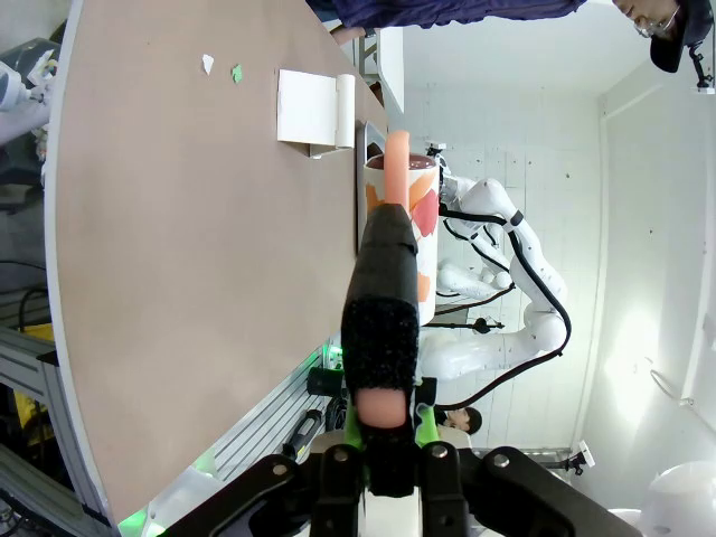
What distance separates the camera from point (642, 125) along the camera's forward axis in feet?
8.414

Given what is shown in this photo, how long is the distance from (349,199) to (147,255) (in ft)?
2.102

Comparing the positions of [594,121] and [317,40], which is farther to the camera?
[594,121]

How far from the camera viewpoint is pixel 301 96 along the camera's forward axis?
1.694 ft

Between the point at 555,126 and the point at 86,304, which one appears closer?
the point at 86,304

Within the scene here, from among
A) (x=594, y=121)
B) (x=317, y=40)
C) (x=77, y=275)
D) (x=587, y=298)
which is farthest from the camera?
(x=587, y=298)

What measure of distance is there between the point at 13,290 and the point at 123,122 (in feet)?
3.021

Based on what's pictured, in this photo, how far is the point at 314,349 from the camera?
70.2 centimetres

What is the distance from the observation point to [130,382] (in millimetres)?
274

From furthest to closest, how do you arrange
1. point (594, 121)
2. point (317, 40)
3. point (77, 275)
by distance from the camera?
1. point (594, 121)
2. point (317, 40)
3. point (77, 275)

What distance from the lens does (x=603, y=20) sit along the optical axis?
1996mm

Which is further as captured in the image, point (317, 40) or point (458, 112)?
point (458, 112)

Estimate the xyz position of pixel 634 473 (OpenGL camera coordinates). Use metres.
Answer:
(2.192, -1.577, -2.406)

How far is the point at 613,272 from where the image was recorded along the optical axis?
3400mm

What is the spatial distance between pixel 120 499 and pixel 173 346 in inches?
5.67

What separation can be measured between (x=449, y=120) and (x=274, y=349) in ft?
12.889

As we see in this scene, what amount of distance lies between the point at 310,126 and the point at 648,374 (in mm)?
3202

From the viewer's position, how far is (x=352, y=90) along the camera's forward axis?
1.756 ft

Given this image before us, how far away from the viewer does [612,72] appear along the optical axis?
2.676 metres

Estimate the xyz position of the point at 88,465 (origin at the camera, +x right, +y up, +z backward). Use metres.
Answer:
(-0.196, -0.140, -0.227)

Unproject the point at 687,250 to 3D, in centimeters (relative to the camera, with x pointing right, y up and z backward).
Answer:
(218.2, 16.3, -205.9)

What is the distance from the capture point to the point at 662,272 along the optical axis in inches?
94.63

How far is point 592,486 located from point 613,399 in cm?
97.5
